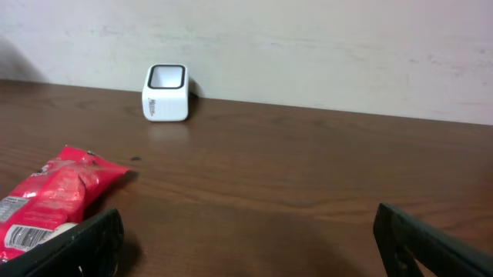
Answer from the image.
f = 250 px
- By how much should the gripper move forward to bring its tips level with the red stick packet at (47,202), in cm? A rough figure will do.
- 14 cm
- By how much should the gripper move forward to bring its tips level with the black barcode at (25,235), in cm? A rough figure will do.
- 10 cm
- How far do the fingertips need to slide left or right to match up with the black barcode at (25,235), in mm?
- 207 mm left
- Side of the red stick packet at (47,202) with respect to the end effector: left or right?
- left
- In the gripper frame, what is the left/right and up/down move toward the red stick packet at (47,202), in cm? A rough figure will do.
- 21 cm left, then 10 cm down
